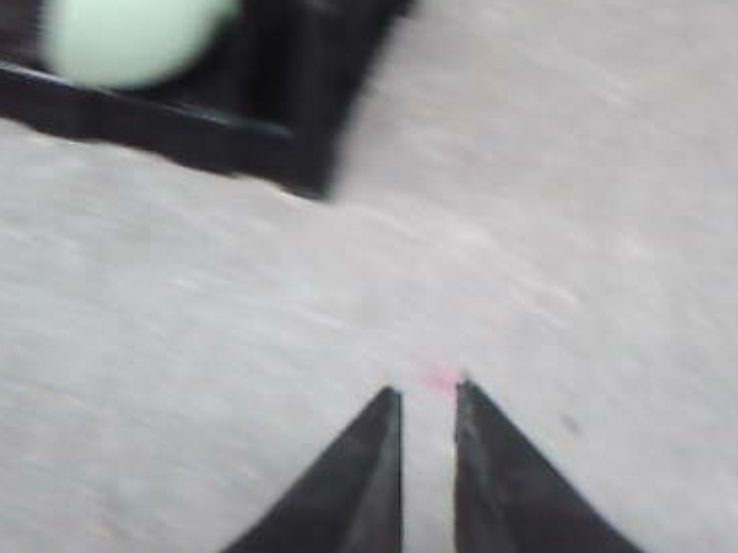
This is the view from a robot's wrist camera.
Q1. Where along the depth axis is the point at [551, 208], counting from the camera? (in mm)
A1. 301 mm.

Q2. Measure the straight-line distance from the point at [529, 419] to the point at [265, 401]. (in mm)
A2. Somewhere around 72 mm.

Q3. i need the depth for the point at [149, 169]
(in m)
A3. Estimated at 0.304 m.

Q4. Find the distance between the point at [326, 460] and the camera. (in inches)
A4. The point at [326, 460] sits about 4.1 in away.

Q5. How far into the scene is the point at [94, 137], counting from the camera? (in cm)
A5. 31.1 cm.

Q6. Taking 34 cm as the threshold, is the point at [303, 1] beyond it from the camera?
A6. nope

